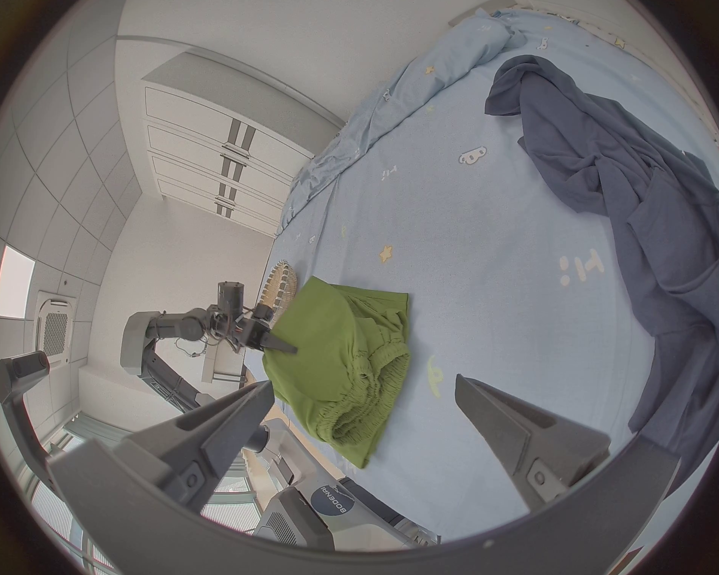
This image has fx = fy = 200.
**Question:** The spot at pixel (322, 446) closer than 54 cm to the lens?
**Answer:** yep

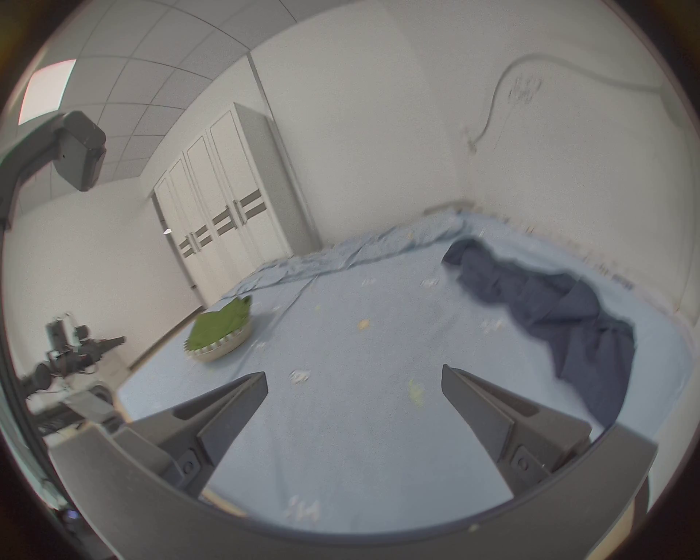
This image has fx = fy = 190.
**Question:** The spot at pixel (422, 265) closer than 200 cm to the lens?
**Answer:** yep

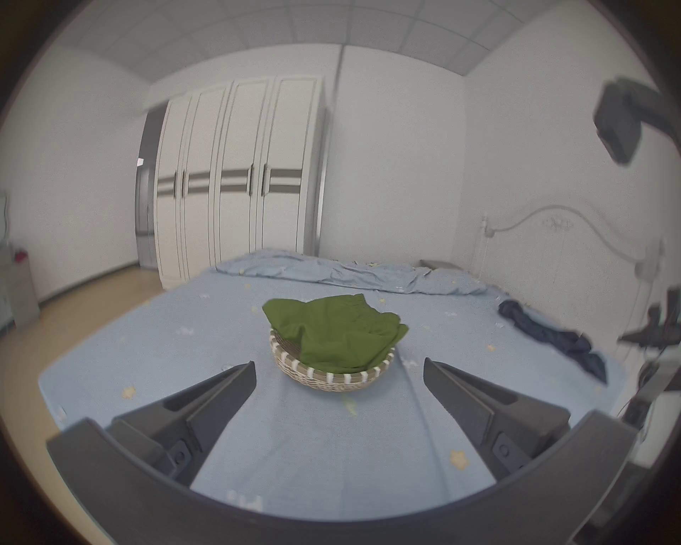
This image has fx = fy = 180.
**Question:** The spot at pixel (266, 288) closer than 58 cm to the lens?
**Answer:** nope

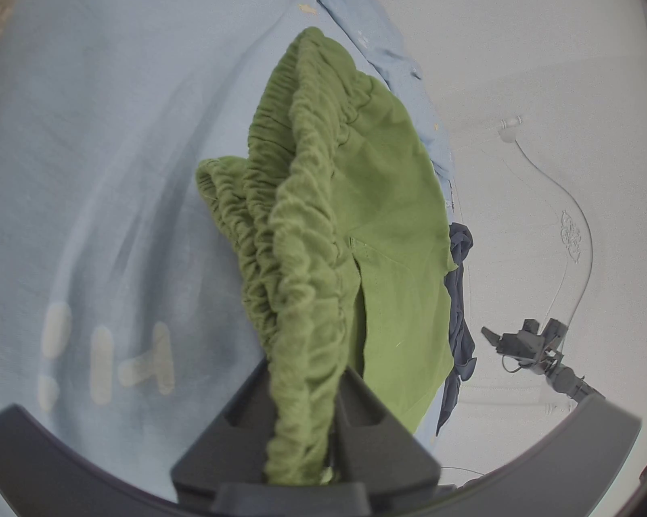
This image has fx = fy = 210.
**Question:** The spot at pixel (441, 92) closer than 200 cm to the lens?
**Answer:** yep

